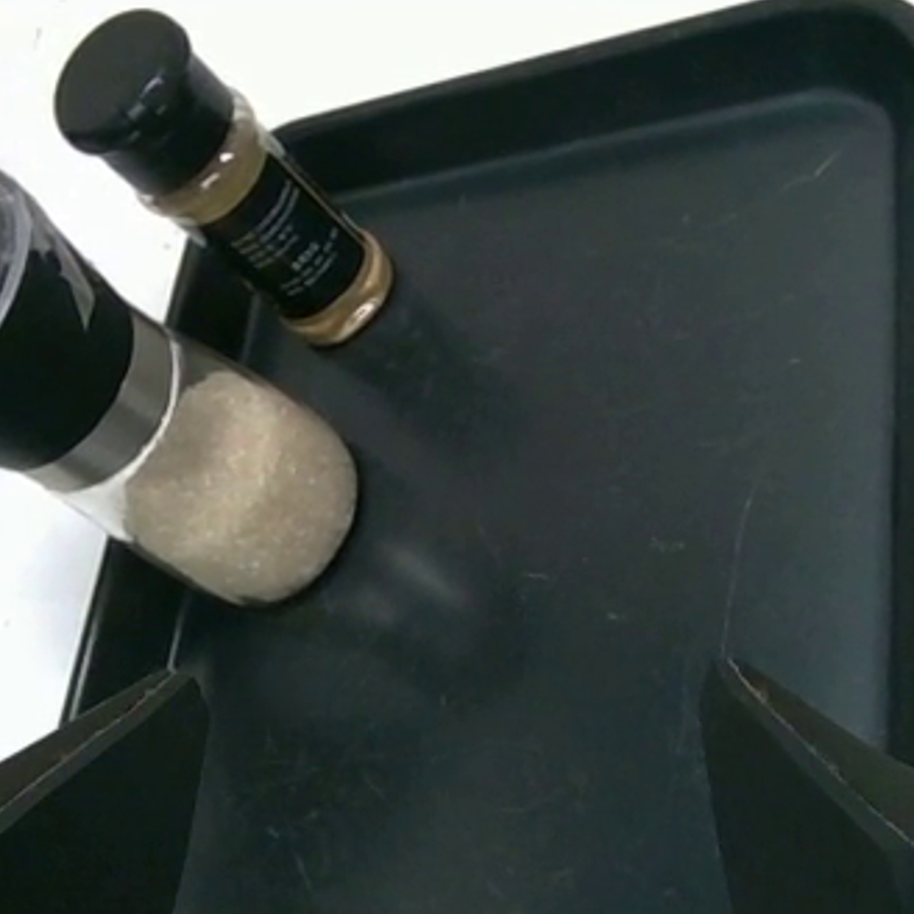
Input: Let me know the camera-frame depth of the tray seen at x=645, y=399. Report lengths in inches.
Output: 11.6 in
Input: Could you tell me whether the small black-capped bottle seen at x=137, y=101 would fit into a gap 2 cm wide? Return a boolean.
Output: False
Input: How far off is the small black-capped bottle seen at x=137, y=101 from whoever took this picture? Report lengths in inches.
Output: 10.5 in
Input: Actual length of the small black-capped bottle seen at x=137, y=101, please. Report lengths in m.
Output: 0.110 m
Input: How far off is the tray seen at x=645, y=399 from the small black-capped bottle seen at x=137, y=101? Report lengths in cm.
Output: 14.9 cm
